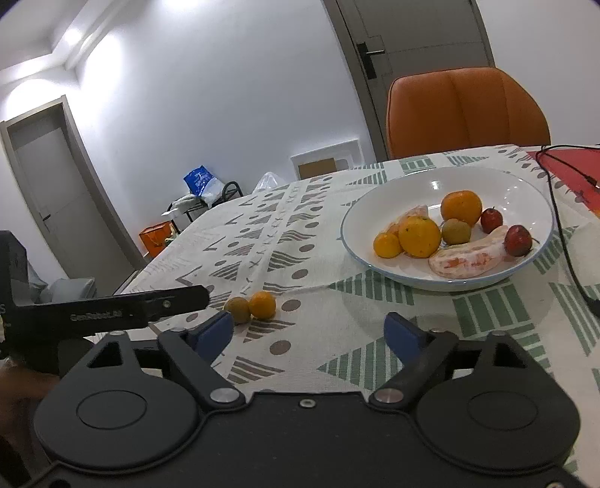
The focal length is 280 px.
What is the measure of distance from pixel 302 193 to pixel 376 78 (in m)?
1.317

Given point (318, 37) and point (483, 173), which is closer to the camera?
point (483, 173)

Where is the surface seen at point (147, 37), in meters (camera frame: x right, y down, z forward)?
(-1.245, -1.631, 1.428)

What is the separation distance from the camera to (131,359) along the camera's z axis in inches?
2.53

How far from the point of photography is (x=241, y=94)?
1.617 m

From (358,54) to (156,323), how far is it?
1651mm

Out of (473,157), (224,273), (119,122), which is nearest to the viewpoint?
(224,273)

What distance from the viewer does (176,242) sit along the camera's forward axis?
0.530 metres

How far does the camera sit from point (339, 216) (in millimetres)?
366

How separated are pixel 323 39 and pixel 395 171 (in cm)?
139.3

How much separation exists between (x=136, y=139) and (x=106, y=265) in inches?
49.14

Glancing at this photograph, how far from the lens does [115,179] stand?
2.286m

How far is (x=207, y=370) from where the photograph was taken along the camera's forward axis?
0.066m

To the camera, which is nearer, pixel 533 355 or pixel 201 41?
pixel 533 355

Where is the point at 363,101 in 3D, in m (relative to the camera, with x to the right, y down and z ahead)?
(0.329, -0.870, 1.482)

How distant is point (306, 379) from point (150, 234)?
2601mm

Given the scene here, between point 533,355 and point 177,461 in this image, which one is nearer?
point 177,461

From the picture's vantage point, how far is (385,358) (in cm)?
17.6

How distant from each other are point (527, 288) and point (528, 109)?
65.7 centimetres

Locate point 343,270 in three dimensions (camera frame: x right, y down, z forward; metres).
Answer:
(0.035, 0.022, 0.272)

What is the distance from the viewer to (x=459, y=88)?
59.6cm

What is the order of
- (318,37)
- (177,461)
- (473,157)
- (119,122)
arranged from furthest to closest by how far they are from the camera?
1. (119,122)
2. (318,37)
3. (473,157)
4. (177,461)

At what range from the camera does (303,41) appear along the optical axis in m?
1.342
